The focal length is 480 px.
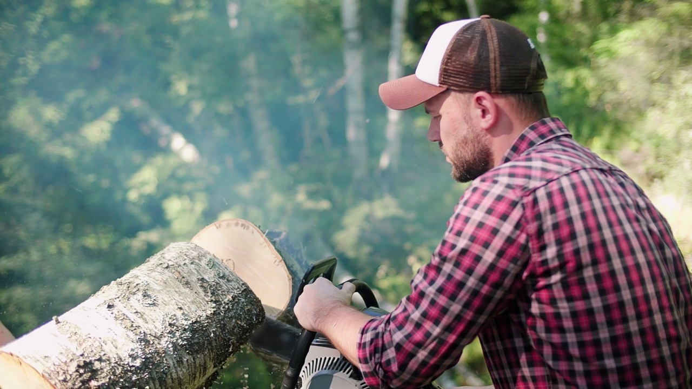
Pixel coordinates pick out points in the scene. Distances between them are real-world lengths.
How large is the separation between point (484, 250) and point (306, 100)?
6.84m

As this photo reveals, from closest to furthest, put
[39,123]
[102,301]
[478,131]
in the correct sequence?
[478,131]
[102,301]
[39,123]

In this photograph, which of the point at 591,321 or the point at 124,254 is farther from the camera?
the point at 124,254

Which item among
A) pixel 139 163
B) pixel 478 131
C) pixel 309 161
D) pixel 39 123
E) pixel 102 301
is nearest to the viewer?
pixel 478 131

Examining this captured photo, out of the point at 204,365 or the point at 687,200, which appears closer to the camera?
the point at 204,365

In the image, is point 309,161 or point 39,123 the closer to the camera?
point 39,123

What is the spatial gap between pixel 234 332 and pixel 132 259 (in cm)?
395

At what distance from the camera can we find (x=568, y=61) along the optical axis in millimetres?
6285

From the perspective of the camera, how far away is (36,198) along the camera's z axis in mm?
5113

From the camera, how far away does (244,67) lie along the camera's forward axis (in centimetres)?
720

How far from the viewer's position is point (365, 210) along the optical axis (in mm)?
7453

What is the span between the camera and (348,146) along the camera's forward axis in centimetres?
802

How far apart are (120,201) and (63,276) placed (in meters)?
1.50

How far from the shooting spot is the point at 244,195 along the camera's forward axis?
6.82 metres

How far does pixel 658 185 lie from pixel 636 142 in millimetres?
748

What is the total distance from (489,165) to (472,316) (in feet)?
1.55

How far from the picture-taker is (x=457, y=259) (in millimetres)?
1112

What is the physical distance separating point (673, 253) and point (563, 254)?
0.35m

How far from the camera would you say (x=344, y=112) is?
7.94m

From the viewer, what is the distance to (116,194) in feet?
19.3

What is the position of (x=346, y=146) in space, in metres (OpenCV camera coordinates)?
(0.00, -0.82, 8.05)

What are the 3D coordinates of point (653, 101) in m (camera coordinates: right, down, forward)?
(3.08, -0.93, 4.78)

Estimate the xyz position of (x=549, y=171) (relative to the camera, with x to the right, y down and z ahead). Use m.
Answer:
(0.47, -0.05, 1.12)
